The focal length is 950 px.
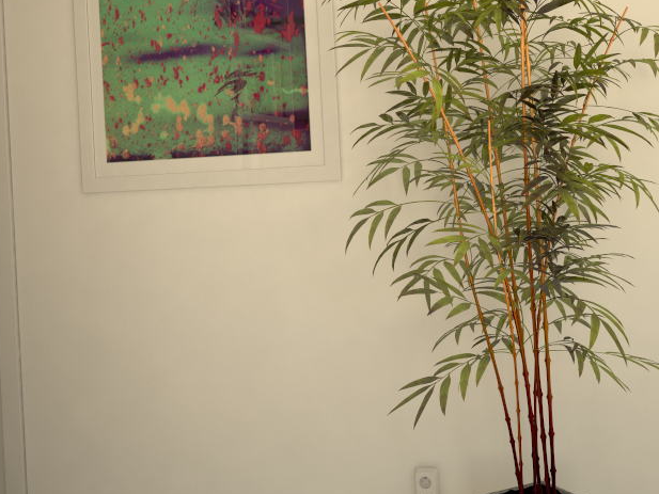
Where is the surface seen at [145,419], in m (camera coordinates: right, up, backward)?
(-0.55, -0.52, -2.92)

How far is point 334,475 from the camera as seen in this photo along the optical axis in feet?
9.02

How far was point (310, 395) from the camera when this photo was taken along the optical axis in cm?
275

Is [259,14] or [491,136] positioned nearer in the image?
[491,136]

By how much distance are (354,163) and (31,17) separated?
113 cm

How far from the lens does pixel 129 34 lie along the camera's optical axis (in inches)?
111

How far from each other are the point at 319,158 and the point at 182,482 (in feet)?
3.47

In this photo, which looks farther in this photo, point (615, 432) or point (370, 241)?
point (615, 432)

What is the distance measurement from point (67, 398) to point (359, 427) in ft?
3.06

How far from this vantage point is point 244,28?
2.71 metres

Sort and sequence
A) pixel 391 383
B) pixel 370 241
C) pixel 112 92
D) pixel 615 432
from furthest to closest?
1. pixel 112 92
2. pixel 391 383
3. pixel 615 432
4. pixel 370 241

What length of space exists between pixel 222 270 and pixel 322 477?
658 millimetres

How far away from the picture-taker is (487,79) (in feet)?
6.96

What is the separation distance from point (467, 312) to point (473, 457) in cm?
40

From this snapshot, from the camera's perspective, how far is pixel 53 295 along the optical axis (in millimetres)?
2988

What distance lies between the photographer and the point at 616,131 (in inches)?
95.6

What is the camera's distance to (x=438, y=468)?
2.65 m

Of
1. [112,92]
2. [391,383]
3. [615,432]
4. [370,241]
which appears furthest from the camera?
[112,92]

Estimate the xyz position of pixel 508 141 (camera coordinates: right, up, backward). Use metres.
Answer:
(0.39, 0.23, -2.04)

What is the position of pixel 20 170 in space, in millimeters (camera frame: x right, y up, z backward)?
(-959, 241, -2989)

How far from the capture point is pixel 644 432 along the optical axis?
2473 millimetres

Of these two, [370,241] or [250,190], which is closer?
[370,241]

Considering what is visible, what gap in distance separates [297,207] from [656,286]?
1.01m
